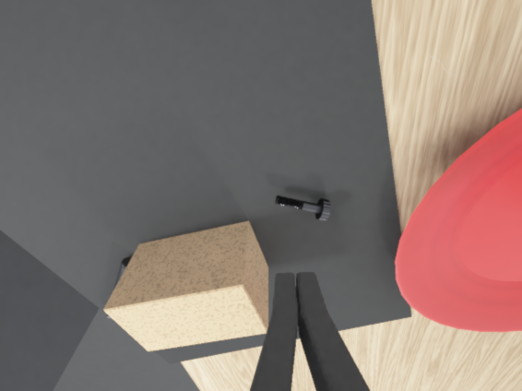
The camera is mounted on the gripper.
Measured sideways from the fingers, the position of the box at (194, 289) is 0.054 meters left.
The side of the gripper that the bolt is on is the right.
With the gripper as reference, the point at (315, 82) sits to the right.
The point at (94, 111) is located 0.139 meters from the end effector's fingertips.
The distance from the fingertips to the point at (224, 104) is 0.098 meters.
